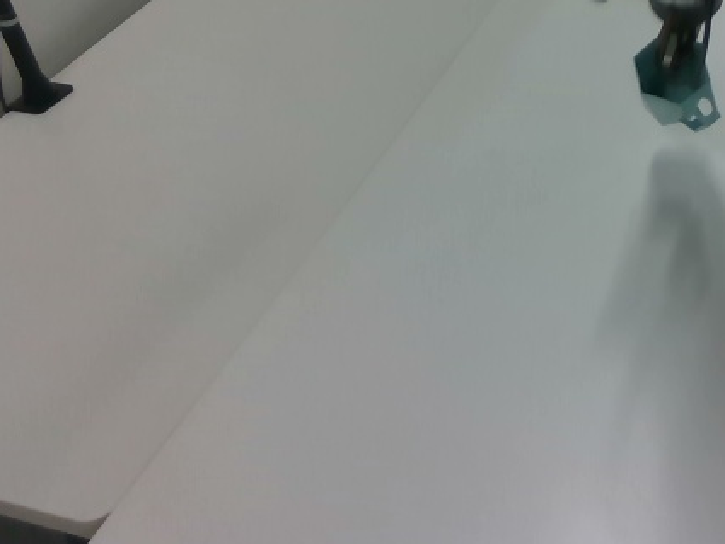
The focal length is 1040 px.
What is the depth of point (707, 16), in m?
1.000
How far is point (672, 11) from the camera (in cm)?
98.4
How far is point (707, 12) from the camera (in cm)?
99.3
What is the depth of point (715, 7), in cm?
99.8
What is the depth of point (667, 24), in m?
1.015
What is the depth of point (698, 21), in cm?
100.2
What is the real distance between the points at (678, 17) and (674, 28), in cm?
2.2
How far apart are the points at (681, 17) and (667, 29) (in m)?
0.033
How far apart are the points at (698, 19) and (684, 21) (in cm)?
1.3
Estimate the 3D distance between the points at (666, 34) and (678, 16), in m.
0.043
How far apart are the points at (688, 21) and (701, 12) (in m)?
0.018
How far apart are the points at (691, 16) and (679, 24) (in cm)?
2.1
